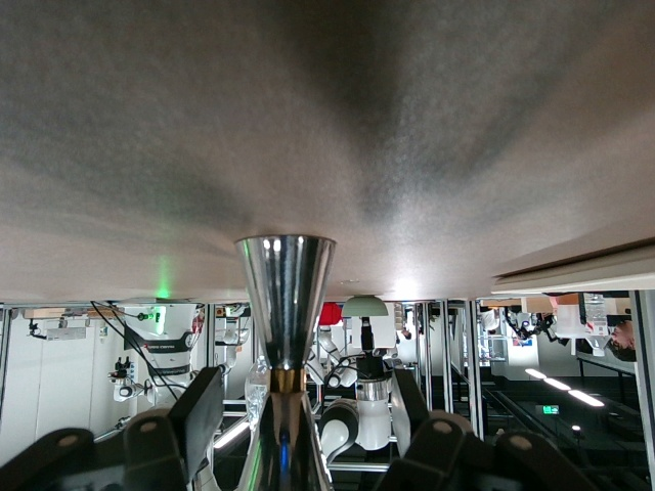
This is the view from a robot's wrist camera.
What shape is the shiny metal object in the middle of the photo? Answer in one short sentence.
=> It is an hourglass shape, with two cones joined at a narrow waist.
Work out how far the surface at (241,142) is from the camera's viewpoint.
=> The surface at (241,142) sits 6 centimetres from the camera.
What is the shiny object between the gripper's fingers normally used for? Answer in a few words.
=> Measuring drinks
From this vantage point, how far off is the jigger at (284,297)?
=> In camera coordinates, the jigger at (284,297) has a depth of 14 centimetres.
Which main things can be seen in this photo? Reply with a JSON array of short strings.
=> ["metal jigger", "black gripper fingers", "grey table surface", "white robot arms", "metal frame posts", "ceiling lights", "green exit sign", "person's head"]
